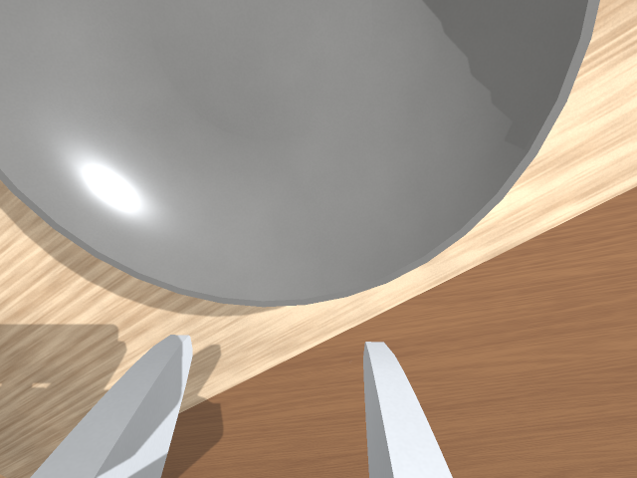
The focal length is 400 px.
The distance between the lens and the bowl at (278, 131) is 160 mm.
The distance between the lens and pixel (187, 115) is 157 mm.
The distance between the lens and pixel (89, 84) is 146 mm.
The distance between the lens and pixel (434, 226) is 146 mm.
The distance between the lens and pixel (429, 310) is 208 mm.
